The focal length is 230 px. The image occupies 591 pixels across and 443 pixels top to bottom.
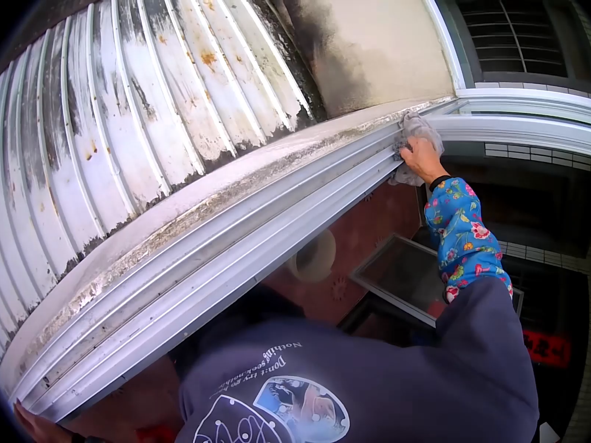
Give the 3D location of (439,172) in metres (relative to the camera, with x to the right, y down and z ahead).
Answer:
(0.269, -0.096, 0.362)

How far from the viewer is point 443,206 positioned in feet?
1.090

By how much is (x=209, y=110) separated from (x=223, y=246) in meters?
1.269

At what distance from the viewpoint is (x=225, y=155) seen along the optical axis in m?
1.302

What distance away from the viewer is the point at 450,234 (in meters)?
0.292

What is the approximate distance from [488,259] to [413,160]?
0.802 ft

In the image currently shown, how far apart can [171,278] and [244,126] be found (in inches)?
51.45

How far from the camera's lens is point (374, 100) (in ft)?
3.995

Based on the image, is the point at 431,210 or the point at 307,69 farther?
the point at 307,69

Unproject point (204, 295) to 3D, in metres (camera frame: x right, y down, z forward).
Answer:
(-0.117, 0.093, 0.266)

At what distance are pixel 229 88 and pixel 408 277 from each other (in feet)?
5.801

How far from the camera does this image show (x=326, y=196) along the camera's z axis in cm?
37.7

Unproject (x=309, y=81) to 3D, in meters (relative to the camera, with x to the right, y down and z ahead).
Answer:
(0.094, -1.081, 1.528)

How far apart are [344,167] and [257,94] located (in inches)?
50.64

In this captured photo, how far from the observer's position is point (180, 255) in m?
0.258

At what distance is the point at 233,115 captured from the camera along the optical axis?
51.25 inches

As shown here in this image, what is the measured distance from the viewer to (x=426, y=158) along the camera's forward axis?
375 mm

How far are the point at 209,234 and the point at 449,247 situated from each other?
13.78 inches

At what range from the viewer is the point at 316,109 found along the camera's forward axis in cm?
160.4
